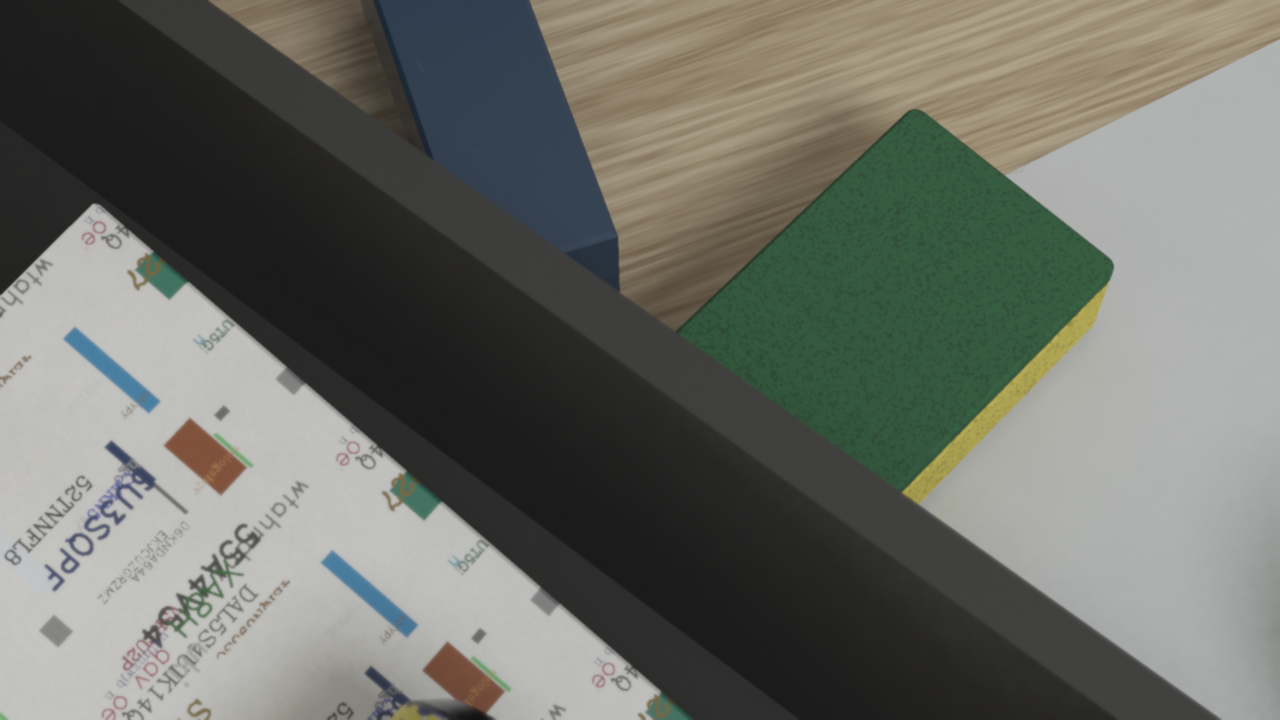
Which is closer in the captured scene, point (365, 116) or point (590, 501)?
point (365, 116)

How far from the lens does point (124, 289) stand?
45.8 cm

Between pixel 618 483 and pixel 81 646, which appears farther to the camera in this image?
pixel 618 483

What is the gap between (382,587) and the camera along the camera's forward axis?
45.4 cm

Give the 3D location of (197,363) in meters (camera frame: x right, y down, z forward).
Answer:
(-0.081, 0.001, 0.458)

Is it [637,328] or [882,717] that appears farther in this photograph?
[882,717]

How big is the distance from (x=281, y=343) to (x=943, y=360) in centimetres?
15.0

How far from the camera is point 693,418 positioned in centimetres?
43.3

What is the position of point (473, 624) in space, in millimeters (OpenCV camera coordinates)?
(-30, 48, 455)

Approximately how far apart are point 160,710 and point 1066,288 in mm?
219

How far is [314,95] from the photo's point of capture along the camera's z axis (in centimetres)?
45.9

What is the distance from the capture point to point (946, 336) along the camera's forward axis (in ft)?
1.766

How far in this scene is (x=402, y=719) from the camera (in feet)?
1.328

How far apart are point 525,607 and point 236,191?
113 millimetres

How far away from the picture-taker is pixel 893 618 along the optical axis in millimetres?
443

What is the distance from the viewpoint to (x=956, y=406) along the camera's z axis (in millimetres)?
531

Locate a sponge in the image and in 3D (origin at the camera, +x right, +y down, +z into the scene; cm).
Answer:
(907, 305), at (5.8, -1.2, 54.1)

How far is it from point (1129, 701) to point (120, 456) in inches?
7.20
